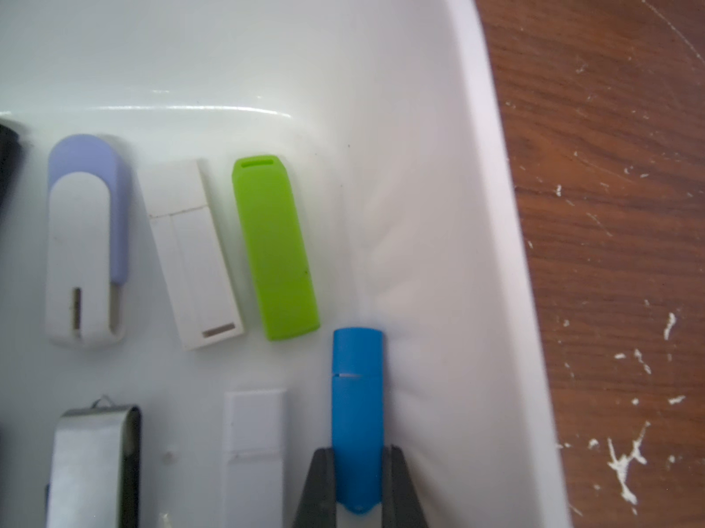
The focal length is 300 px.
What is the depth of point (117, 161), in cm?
9.4
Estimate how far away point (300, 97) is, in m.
0.106
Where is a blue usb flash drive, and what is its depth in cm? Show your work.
Location: (357, 401)
Edges: (332, 421), (384, 421)
Apparent span = 384 - 332 = 52 px
True span ≈ 1.5 cm
Depth = focal length · true span / apparent span = 300 · 1.5 / 52 = 8.7 cm
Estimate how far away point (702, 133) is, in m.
0.163
